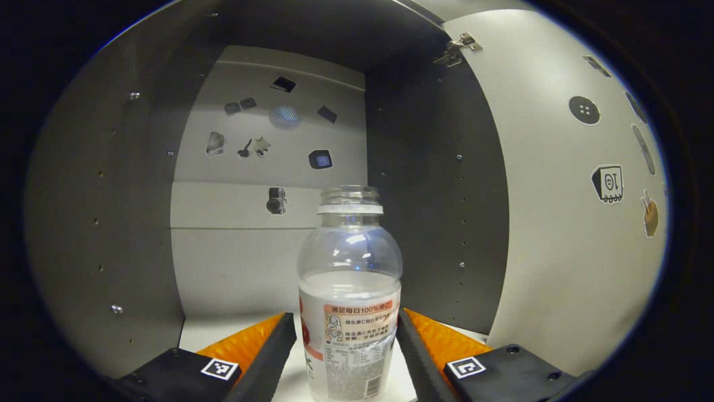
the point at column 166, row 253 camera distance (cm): 19.7
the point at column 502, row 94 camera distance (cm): 19.8
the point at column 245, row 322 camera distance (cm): 26.0
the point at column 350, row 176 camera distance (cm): 41.3
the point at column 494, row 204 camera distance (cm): 22.4
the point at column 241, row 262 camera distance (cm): 28.2
